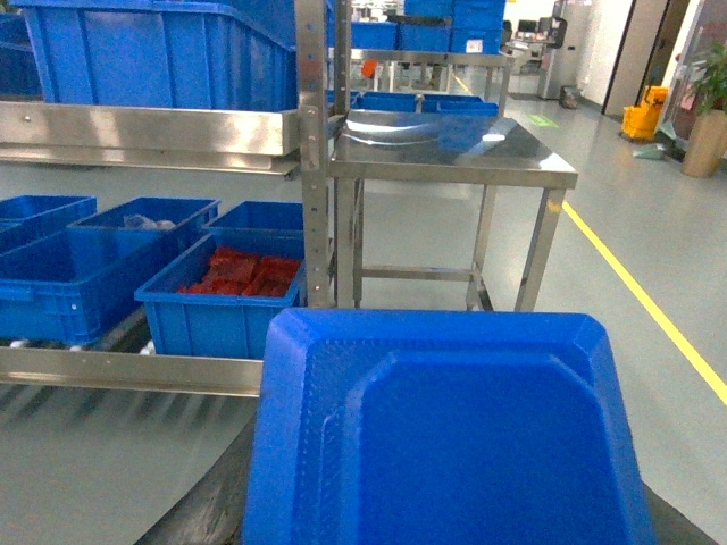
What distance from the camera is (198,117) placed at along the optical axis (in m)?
0.766

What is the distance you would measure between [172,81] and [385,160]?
1.509 feet

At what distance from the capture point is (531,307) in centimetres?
118.1

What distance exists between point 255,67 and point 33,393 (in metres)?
1.283

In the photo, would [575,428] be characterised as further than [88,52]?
No

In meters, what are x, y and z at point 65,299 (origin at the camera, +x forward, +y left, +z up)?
(1.062, 0.717, -0.036)

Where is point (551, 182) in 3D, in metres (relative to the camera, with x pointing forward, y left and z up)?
(1.016, -0.394, 0.226)

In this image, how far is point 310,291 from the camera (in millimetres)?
1102

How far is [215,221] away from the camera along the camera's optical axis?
1.560m

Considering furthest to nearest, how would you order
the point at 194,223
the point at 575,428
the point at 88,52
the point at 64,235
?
the point at 194,223 > the point at 64,235 > the point at 88,52 > the point at 575,428

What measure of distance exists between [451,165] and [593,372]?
1002 millimetres

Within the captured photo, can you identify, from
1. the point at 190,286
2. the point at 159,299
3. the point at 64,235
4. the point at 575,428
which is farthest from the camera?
the point at 64,235

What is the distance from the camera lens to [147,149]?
78.7cm

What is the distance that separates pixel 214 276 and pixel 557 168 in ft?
3.134

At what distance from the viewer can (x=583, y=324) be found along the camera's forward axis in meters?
0.072

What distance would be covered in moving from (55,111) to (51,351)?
1.878 ft

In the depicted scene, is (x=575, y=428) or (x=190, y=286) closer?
(x=575, y=428)

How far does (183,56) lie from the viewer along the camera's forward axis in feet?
2.424

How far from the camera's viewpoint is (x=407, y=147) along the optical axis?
45.15 inches

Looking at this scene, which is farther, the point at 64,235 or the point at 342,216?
the point at 64,235

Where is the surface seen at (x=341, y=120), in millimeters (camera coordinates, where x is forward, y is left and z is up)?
(1409, 100, 502)

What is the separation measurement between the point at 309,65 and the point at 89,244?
3.325ft

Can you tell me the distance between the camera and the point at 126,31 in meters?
0.723
